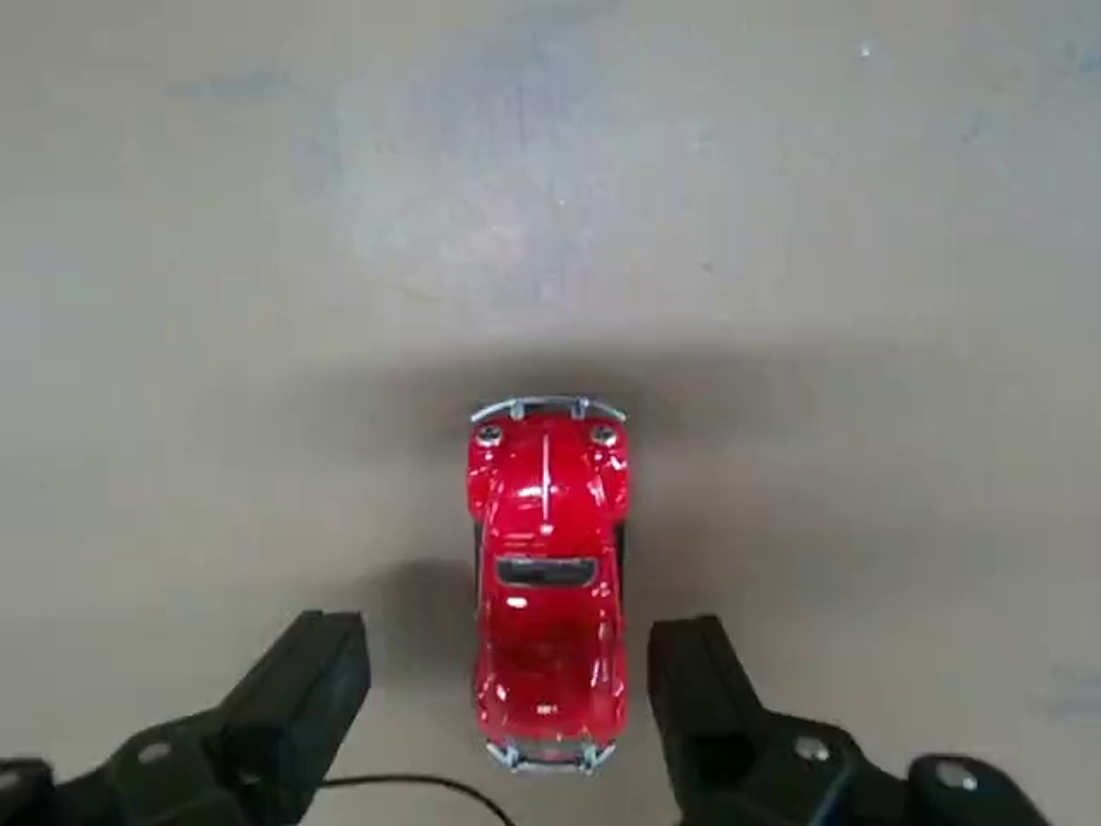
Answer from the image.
1. The red toy car: how long? Give it in meters.
Approx. 0.098 meters.
2. Looking at the red toy car, how wide is it? Give it in meters.
Approx. 0.036 meters.
3. Guess how far the red toy car is from the lens. Give it in meters.
Approx. 0.162 meters.
